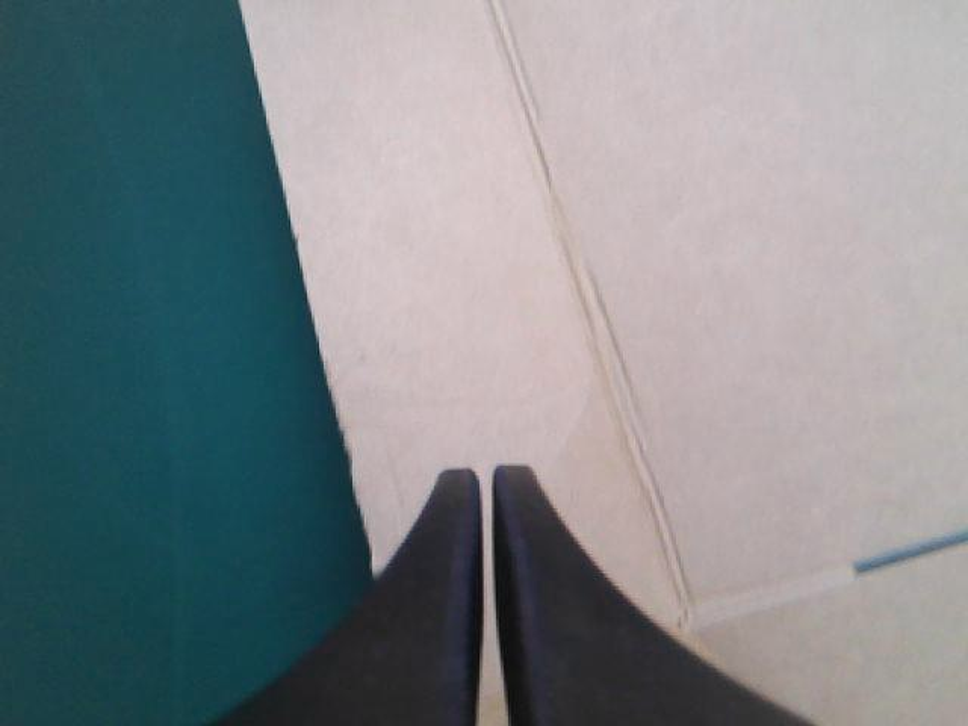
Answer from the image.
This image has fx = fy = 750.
Distance, please: fingertips to the teal-green cover at (136, 378).
about 245 mm
